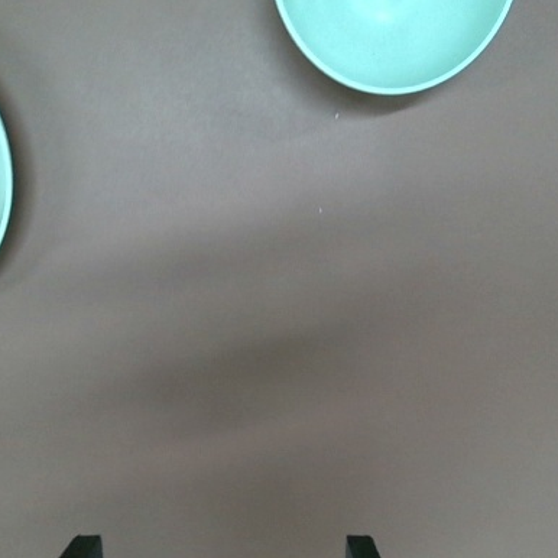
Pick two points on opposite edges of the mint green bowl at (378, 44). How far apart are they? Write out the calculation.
True size ≈ 10.5 cm
Edge pixels: (297, 44), (487, 44)
Size in pixels = 487 − 297 = 190 px
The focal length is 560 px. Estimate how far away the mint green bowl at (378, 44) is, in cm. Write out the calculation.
Depth = focal length × true size / size in pixels = 560 × 10.5 / 190 = 30.9 cm
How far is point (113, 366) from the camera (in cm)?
41.1
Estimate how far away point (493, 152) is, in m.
0.375
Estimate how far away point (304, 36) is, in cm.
31.1
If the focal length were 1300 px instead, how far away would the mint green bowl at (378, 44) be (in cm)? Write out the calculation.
Depth = focal length × true size / size in pixels = 1300 × 10.5 / 190 = 71.8 cm
